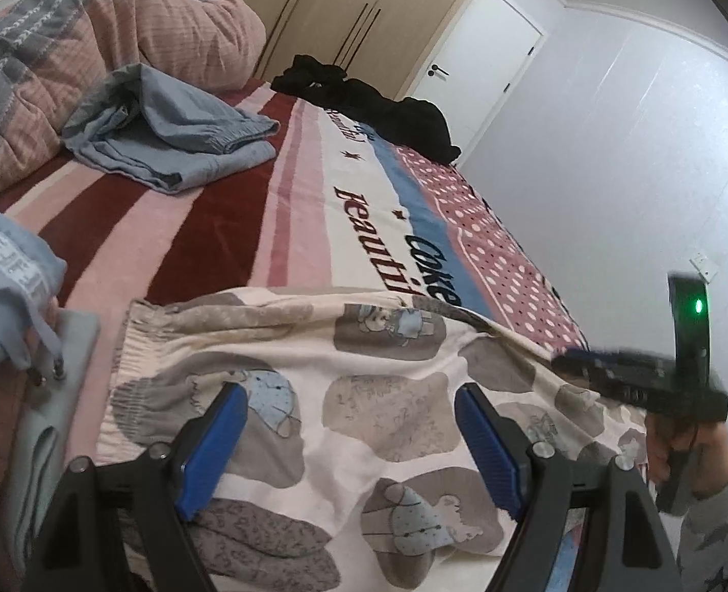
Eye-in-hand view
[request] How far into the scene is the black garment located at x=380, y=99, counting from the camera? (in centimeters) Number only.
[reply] 89.0
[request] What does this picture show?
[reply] A gripper's jaws are over a pale garment with grey patches and cartoon animals, on a bed with a striped cover and other clothes, while a hand holds another device at the right.
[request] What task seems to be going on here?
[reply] Folding clothes on a bed
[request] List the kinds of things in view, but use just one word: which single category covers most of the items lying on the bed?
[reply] Clothes
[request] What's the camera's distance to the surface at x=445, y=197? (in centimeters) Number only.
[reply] 68.6
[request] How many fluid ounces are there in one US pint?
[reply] There are 16 US fluid ounces in one US pint.
